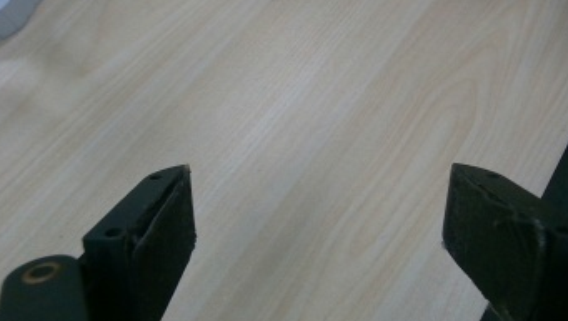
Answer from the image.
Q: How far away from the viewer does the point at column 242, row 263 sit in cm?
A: 17.3 cm
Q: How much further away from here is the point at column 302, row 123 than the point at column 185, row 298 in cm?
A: 2.8 cm
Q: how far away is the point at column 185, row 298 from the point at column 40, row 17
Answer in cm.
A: 18.2 cm
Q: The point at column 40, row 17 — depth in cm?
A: 21.2 cm
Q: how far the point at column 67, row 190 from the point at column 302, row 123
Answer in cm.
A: 12.4 cm
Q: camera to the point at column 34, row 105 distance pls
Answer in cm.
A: 19.6 cm
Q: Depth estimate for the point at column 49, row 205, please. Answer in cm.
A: 18.0 cm
